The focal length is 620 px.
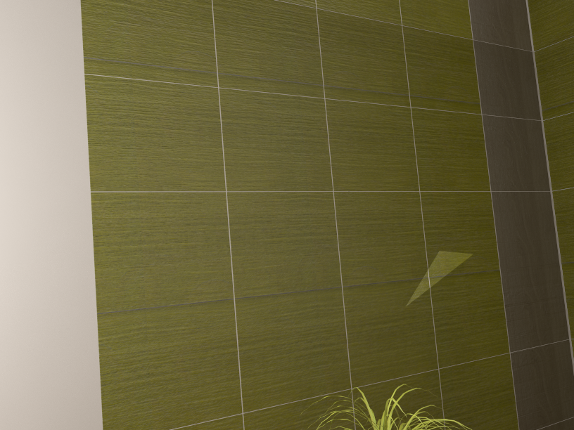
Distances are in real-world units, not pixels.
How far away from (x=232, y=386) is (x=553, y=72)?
8.38 ft

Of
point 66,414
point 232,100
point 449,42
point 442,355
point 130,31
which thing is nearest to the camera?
point 66,414

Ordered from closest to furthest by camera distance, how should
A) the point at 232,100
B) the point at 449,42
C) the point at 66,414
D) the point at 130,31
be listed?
the point at 66,414
the point at 130,31
the point at 232,100
the point at 449,42

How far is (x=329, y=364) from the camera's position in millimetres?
2582

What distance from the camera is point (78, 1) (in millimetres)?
2188

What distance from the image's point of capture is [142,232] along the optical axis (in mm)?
2214

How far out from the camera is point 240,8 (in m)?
2.55

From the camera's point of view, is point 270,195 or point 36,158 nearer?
point 36,158

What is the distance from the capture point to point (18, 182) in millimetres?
2012

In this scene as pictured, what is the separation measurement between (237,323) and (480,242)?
4.77 feet

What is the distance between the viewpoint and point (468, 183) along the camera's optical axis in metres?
3.18

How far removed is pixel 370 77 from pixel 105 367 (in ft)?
5.65

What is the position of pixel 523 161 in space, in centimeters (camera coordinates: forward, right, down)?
(345, 131, -30)

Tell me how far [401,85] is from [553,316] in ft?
5.11

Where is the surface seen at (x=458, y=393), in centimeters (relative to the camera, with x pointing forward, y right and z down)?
(297, 82, 85)

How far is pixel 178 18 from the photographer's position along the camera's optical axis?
2.39 metres

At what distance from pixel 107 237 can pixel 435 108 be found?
1.78 metres

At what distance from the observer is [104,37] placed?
222 cm

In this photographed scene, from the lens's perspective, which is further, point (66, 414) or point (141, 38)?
point (141, 38)

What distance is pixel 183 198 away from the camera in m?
2.32

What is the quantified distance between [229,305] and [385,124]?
3.83 feet

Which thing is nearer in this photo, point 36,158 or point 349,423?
point 36,158

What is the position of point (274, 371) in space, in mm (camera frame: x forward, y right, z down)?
(2437, -48, 609)
